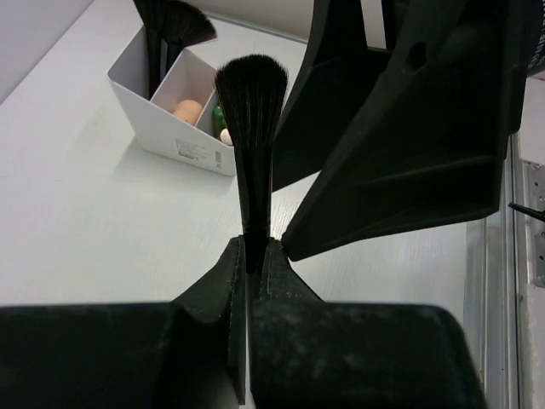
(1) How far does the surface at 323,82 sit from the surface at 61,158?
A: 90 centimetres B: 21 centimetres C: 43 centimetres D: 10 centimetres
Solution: C
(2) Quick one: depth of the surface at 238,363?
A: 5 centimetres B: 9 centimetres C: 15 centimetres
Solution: B
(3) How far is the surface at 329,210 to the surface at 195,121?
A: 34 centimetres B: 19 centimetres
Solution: A
